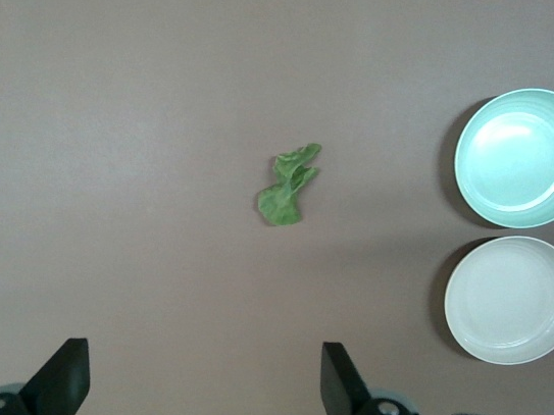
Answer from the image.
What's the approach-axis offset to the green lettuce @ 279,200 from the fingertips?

41.1 cm

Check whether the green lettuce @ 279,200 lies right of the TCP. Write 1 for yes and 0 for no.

1

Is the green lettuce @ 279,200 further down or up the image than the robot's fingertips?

up

